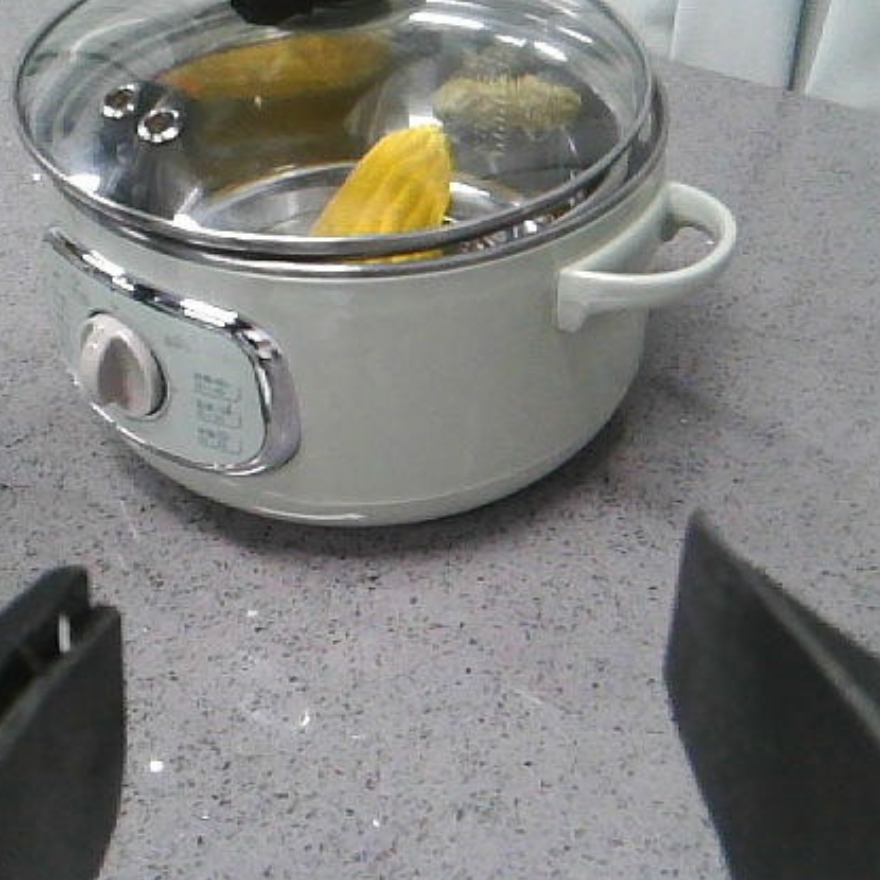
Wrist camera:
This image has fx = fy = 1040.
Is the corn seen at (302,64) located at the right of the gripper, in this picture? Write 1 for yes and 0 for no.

0

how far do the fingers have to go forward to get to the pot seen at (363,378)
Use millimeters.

approx. 217 mm

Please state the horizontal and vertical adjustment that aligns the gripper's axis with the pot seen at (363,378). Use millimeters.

6 mm left, 57 mm down

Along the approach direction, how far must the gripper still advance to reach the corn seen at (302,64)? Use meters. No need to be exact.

approx. 0.39 m

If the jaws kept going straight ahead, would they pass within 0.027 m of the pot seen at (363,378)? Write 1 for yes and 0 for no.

0

